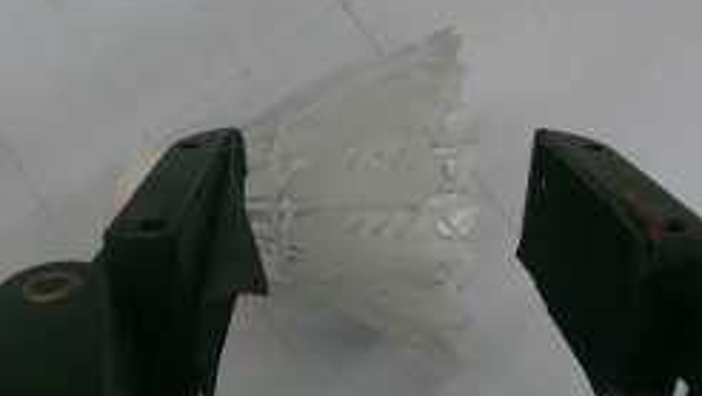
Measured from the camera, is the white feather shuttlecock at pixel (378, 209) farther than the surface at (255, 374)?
no
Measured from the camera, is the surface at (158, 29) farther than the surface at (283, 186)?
yes
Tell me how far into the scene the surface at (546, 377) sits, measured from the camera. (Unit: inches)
5.7 inches
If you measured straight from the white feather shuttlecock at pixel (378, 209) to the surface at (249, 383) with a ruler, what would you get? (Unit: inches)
3.0 inches
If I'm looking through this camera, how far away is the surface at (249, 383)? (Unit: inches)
5.7 inches
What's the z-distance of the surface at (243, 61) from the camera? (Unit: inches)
6.2 inches
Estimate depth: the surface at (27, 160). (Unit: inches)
6.0 inches
